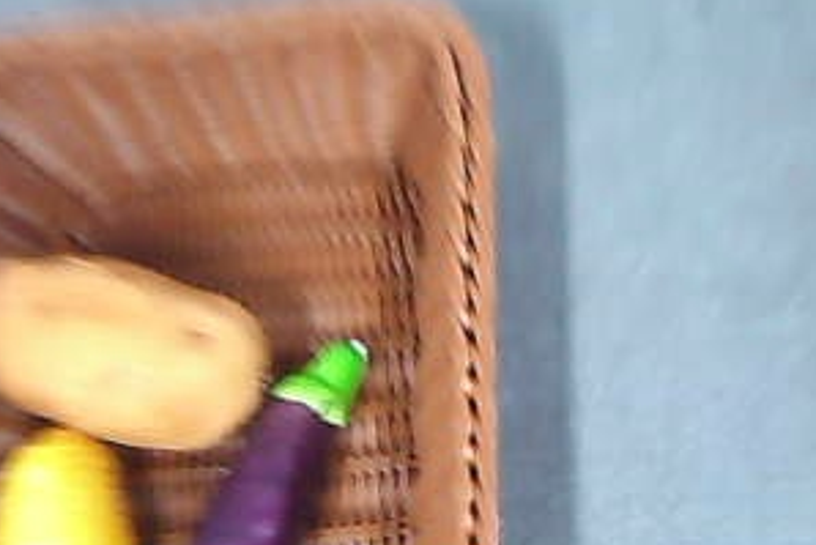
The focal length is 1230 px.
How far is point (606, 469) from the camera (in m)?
0.421
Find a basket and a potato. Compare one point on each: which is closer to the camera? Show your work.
Basket: at (283, 154), depth ≈ 43.9 cm
Potato: at (102, 346), depth ≈ 37.2 cm
Depths: 37.2 < 43.9
Closer to the camera: potato
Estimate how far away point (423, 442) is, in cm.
40.6
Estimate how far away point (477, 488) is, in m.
0.364
